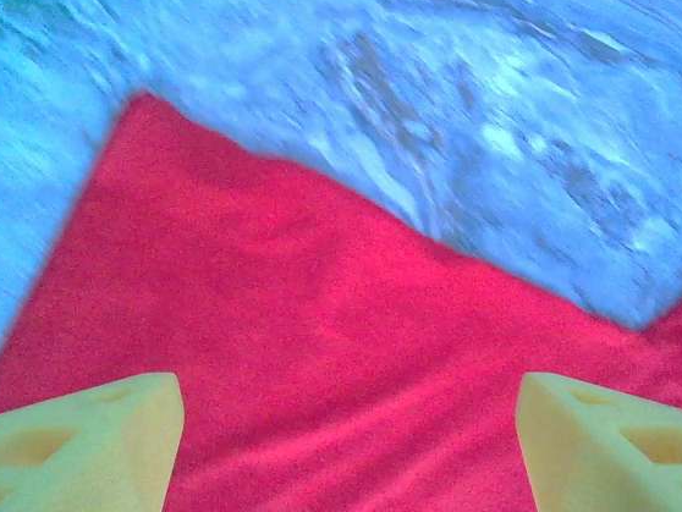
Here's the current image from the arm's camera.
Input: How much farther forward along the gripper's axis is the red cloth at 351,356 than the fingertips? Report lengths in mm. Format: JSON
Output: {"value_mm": 134}
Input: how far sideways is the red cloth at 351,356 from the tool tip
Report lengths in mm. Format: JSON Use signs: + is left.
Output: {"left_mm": -2}
